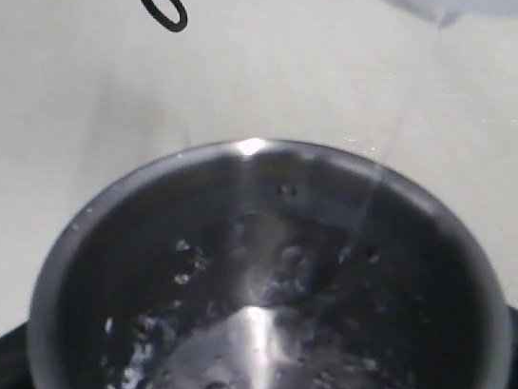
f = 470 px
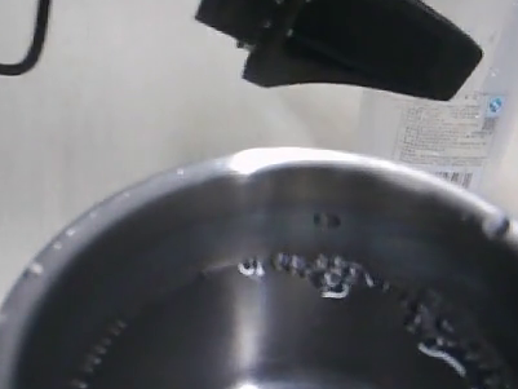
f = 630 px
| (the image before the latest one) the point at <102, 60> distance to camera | 326mm |
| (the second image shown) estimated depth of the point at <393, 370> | 101mm |
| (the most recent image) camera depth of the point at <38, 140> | 351mm |
